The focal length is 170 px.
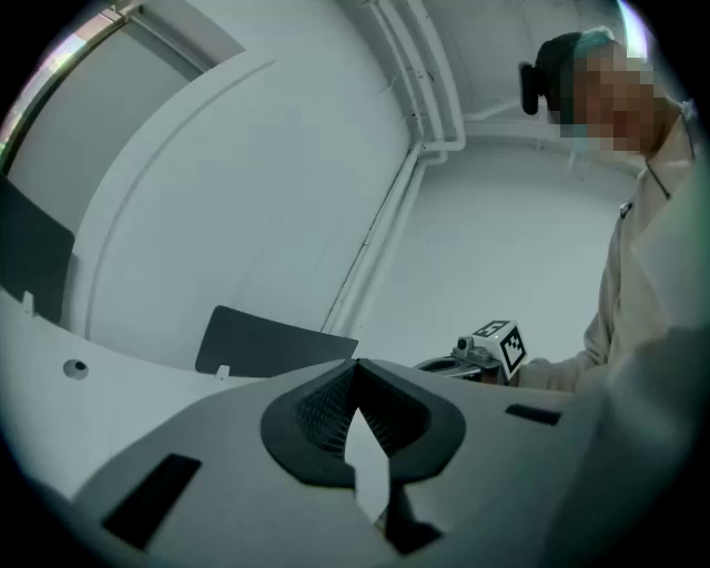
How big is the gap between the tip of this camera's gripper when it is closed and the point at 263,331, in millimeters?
546

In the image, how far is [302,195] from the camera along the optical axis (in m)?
0.671

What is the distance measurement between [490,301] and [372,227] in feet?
2.924

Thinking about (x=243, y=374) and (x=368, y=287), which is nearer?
(x=243, y=374)

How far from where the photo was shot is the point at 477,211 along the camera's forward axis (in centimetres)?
110.9

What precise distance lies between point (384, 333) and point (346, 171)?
3.291ft

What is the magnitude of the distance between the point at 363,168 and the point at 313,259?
648mm

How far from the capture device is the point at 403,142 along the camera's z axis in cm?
119.8

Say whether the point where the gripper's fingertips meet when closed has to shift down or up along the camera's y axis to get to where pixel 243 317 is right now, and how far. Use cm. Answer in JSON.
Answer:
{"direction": "down", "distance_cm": 6.9}

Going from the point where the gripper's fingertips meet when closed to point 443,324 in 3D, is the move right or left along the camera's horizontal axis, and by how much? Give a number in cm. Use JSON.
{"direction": "right", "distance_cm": 52.4}

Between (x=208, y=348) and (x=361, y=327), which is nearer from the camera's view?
(x=208, y=348)

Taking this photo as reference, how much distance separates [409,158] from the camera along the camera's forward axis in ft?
4.068

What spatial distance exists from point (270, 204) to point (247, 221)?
0.109 metres

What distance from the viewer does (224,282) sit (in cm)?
50.0

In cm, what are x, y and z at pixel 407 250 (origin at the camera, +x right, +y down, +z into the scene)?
(40.1, -22.4, 123.6)

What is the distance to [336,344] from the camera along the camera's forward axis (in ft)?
2.764

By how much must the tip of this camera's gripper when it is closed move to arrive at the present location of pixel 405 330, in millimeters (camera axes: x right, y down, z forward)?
(310, 267, 899)

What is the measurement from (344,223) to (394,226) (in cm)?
51.8

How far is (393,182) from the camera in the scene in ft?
3.909

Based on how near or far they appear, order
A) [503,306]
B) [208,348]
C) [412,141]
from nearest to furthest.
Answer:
[208,348], [503,306], [412,141]

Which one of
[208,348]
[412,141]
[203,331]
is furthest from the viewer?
[412,141]

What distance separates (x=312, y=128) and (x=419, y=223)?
102.9cm

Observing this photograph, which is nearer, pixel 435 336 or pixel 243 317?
pixel 243 317

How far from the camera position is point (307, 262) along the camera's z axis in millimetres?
779

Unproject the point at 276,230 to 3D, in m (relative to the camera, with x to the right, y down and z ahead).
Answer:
(-0.313, -0.197, 0.620)

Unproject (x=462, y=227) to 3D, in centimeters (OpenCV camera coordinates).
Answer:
(80.9, -39.1, 111.6)

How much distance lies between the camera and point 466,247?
104.4cm
